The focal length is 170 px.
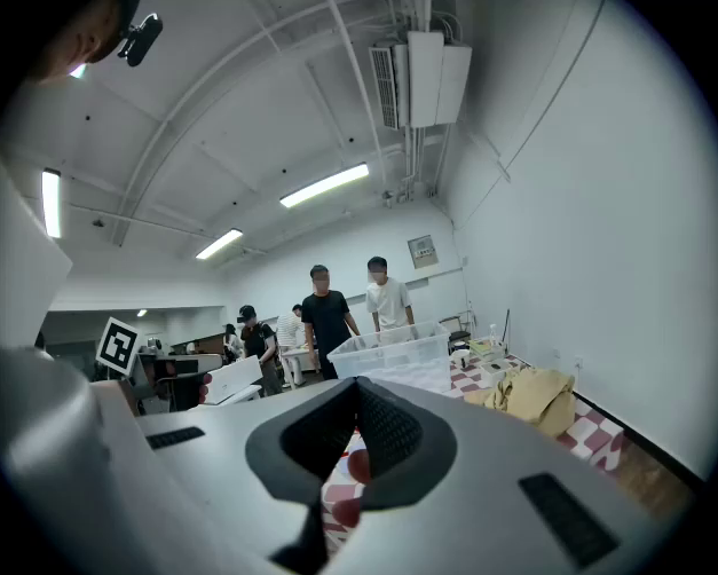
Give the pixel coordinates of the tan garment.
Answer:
[531, 395]

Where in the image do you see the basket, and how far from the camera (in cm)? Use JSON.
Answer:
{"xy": [394, 349], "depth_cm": 74.9}

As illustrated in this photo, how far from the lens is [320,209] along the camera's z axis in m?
3.117

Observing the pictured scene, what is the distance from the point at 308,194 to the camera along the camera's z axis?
205.5 centimetres

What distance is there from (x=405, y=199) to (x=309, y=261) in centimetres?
231.4

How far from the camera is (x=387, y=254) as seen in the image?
3.228 meters

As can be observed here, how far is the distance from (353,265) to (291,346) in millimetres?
1937

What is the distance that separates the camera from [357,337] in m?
1.206

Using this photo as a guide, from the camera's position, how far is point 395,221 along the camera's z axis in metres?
3.209

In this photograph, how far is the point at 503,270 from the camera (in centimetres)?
175.0

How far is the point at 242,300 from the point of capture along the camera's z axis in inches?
159.91

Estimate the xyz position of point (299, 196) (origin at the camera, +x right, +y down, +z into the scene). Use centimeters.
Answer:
(-76.8, -118.5, 205.0)

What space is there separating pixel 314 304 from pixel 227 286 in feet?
13.543

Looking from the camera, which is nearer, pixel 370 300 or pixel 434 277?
pixel 370 300

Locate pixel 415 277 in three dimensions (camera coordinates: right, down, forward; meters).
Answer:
(1.028, -0.182, 3.092)

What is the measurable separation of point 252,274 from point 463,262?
4.700 meters

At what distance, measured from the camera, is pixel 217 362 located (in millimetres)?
214

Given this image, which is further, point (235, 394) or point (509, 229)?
point (509, 229)

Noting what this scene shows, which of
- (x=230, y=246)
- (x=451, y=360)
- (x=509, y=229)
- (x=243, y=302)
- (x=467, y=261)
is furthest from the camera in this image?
(x=243, y=302)
